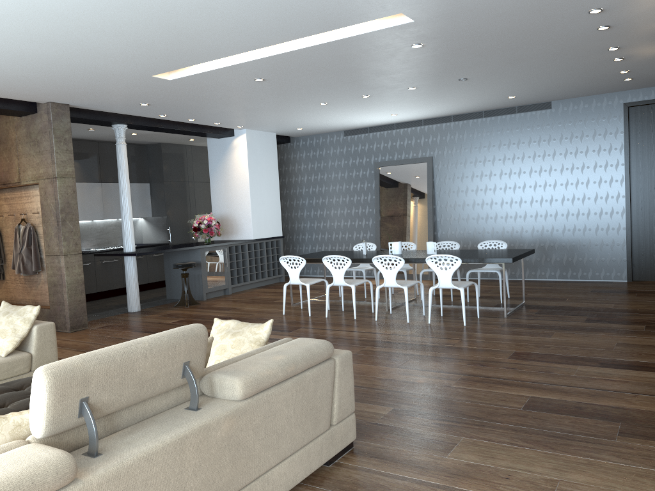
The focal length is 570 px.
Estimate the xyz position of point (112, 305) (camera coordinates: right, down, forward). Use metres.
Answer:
(-3.63, 1.02, 9.60)

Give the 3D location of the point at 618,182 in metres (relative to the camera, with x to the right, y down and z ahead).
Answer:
(4.61, -1.00, 8.99)

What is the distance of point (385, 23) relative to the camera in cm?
503

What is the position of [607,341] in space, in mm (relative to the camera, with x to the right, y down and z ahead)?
(2699, 926, 5459)

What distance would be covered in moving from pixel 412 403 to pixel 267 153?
779cm

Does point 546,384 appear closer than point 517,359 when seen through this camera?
Yes

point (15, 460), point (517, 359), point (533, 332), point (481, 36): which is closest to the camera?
point (15, 460)

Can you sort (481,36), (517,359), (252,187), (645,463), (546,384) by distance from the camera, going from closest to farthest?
(645,463), (546,384), (517,359), (481,36), (252,187)

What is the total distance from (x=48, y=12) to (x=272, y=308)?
5.15 m

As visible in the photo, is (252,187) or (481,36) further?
(252,187)

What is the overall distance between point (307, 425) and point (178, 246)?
7.20 m

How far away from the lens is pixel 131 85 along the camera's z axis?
6.62 meters

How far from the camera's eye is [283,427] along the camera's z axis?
2.76m

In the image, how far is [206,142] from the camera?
39.7 feet

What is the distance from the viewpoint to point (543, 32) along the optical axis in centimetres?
545

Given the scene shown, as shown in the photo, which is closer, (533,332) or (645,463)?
(645,463)

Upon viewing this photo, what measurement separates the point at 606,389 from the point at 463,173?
260 inches

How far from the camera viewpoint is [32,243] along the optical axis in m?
7.73

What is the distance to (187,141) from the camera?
1184cm

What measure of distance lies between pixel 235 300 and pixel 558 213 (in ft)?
18.3

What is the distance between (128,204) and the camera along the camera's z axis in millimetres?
8768

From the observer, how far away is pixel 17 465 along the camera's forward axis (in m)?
1.74

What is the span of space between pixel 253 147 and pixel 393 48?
5418mm
